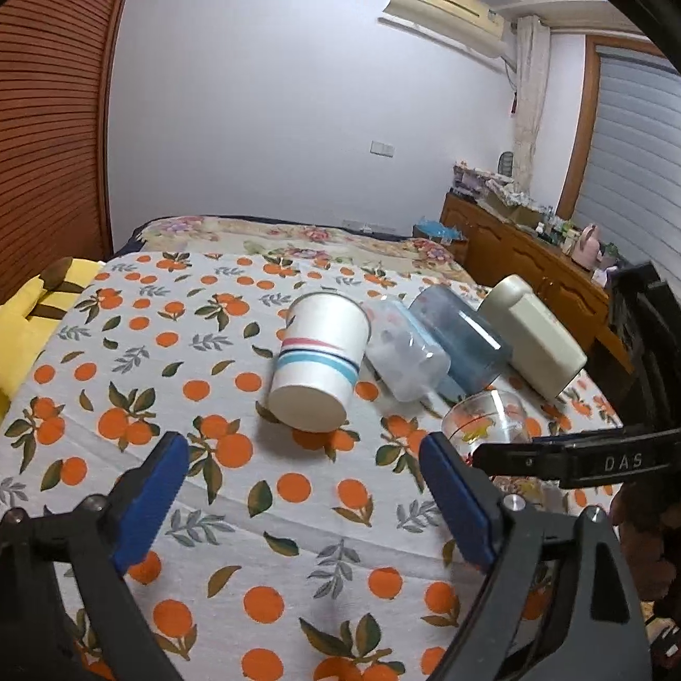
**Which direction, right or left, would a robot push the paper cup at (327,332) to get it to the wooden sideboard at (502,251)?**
right

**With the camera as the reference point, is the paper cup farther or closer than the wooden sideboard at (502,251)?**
closer

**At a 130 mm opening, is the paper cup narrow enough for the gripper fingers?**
Yes

